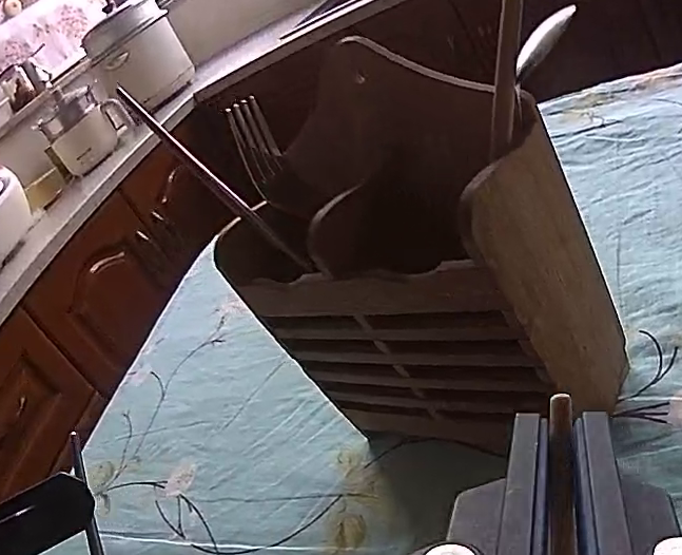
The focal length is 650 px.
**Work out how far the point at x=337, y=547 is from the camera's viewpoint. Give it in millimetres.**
290 mm.

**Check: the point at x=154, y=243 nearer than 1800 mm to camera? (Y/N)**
Y.

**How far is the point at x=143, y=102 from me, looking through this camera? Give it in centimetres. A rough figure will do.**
160 cm.

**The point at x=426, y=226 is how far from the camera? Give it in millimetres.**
257 mm.

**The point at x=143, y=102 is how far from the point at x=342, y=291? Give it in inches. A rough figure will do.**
60 in.

